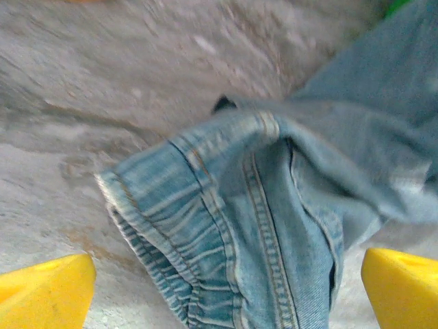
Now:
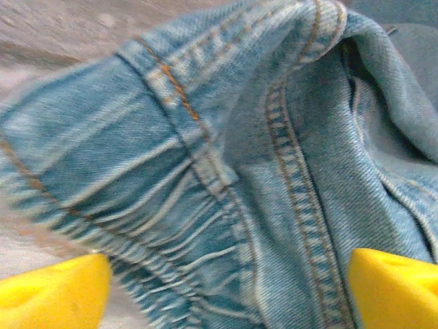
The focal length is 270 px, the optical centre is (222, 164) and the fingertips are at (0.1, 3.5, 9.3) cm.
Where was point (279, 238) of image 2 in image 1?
[249, 241]
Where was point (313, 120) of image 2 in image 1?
[269, 171]
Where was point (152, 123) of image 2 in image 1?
[186, 176]
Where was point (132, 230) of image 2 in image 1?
[167, 231]
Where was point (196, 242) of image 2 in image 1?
[198, 244]
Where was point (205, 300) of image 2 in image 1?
[202, 284]
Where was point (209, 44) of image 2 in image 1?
[214, 140]
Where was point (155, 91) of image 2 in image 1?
[188, 160]
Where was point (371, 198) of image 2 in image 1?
[296, 217]
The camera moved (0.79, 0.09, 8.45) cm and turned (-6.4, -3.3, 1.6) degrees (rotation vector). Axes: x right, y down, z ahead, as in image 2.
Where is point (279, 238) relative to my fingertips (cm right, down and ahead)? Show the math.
In image 1: (249, 241)
Lens distortion: small
Without the rotation = (249, 241) rotated by (6.4, 3.3, -1.6) degrees = (266, 209)
Disparity in y = 209 - 238 = -29 px
Pixels from centre = 209 - 164 = 45 px
Depth = (focal length * move down - pixels from centre * move ahead) / disparity = (270 * 0.09 - 45 * 8.45) / (-29) = (24.3 - 380.25) / (-29) = -355.95 / (-29) = 12.3 cm
Right of the camera = (x - centre x) * depth / focal length = (279 - 222) * 12.3 / 270 = 2.6 cm
Down from the camera = (y - centre y) * depth / focal length = (238 - 164) * 12.3 / 270 = 3.4 cm
Offset = (right, down, depth) - fingertips = (2.6, 3.4, 12.3) - (0.1, 3.5, 9.3) = (2.5, -0.1, 3.0) cm
Between the fingers? no
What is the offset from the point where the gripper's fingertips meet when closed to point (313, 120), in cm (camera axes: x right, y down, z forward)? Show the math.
In image 1: (269, 171)
Lens distortion: small
Without the rotation = (269, 171) rotated by (6.4, 3.3, -1.6) degrees = (285, 139)
Disparity in x = 285 - 313 = -28 px
Pixels from centre = 285 - 222 = 63 px
Depth = (focal length * move right - pixels from centre * move ahead) / disparity = (270 * 0.79 - 63 * 8.45) / (-28) = (213.3 - 532.35) / (-28) = -319.05 / (-28) = 11.4 cm
Right of the camera = (x - centre x) * depth / focal length = (313 - 222) * 11.4 / 270 = 3.8 cm
Down from the camera = (y - centre y) * depth / focal length = (120 - 164) * 11.4 / 270 = -1.9 cm
Offset = (right, down, depth) - fingertips = (3.8, -1.9, 11.4) - (0.1, 3.5, 9.3) = (3.7, -5.4, 2.1) cm
Between the fingers? no
